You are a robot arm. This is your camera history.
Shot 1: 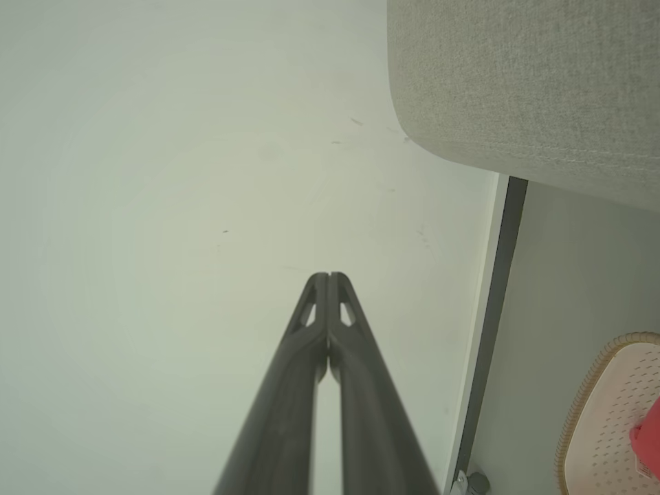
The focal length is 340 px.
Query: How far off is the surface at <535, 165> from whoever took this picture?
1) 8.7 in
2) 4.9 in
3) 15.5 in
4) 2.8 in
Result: 1
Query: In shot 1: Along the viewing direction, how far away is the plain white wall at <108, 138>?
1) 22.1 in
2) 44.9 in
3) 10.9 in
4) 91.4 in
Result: 1
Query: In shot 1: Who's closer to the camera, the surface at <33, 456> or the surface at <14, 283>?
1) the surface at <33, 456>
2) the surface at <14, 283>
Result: 2
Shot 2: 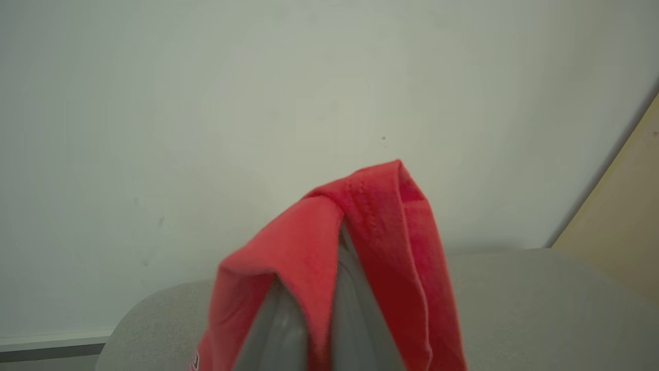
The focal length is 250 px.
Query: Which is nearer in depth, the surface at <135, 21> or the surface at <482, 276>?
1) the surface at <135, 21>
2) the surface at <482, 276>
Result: 1
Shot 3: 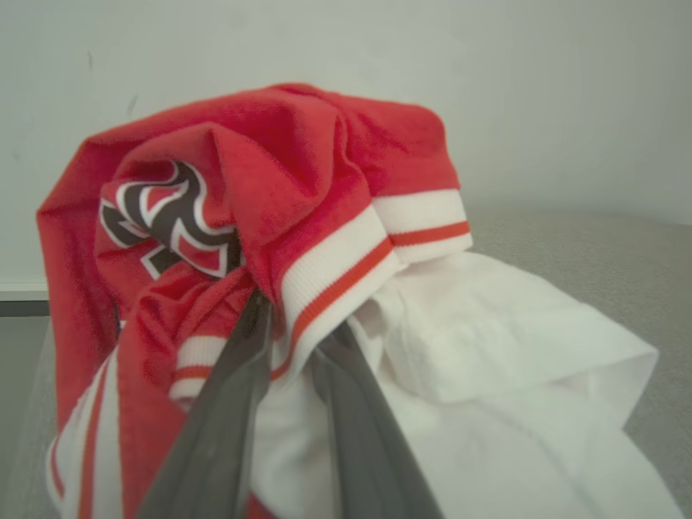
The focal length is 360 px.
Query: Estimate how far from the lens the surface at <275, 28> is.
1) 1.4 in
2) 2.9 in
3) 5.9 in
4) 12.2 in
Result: 4
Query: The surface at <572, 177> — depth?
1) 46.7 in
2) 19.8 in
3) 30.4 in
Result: 2
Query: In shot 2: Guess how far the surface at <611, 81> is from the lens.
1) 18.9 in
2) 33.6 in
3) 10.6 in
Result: 1
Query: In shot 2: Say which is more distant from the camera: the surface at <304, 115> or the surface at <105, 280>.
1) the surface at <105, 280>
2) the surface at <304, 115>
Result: 1
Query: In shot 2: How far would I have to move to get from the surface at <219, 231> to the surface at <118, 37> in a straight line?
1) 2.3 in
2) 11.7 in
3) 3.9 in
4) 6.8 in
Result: 2
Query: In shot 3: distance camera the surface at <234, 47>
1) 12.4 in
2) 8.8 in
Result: 1
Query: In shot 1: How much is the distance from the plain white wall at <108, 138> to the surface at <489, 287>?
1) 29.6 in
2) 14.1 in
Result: 1
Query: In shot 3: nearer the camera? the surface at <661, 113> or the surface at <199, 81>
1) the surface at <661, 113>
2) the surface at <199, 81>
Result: 2
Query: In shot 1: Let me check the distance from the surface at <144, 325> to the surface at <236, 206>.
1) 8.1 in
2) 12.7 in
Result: 2
